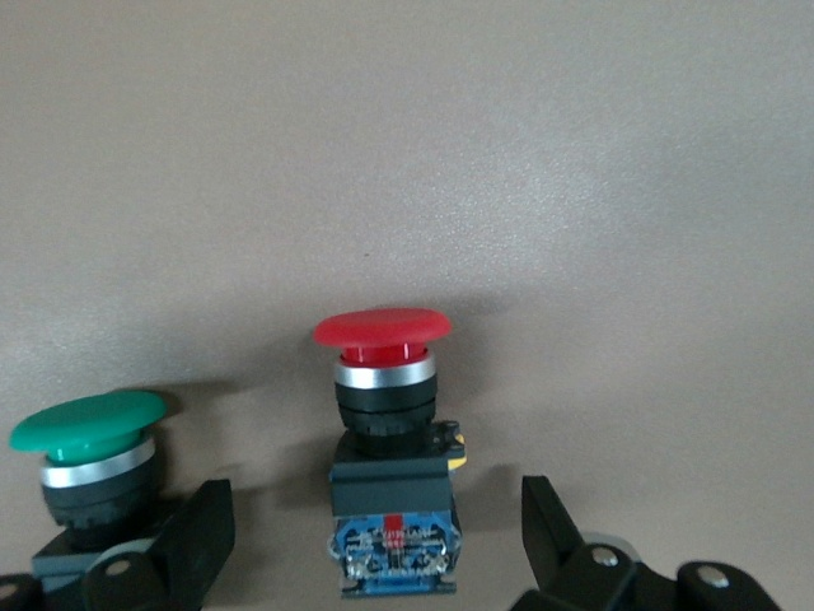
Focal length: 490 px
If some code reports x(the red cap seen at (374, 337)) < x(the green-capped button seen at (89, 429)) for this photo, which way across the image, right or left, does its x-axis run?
Left.
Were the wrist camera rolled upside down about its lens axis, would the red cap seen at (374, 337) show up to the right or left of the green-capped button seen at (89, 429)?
Left.
